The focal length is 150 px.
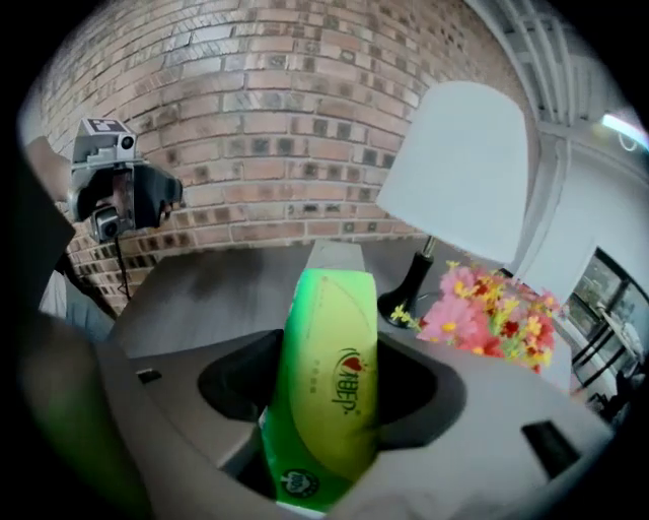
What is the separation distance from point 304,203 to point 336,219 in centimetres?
12.3

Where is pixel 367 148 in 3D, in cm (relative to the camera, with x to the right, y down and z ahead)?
(13.0, -34.6, 41.3)

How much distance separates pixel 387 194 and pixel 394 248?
1.399 ft

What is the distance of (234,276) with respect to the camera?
0.35 meters

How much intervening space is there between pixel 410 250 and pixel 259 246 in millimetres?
563

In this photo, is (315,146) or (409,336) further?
(315,146)

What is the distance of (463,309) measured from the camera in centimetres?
8.5

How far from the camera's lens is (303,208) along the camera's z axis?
463mm

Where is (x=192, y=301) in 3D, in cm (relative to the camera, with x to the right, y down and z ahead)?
(-28.9, 9.1, 26.2)

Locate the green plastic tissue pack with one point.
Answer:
(326,356)

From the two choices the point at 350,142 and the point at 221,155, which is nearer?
the point at 221,155

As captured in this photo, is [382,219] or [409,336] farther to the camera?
[382,219]

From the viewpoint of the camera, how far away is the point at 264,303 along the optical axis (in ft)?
0.95

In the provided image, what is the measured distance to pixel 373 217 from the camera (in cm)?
55.3

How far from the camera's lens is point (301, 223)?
0.49m

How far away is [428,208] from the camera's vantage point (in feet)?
0.43

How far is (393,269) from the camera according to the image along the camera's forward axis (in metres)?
0.44

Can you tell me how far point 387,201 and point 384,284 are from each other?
257 millimetres
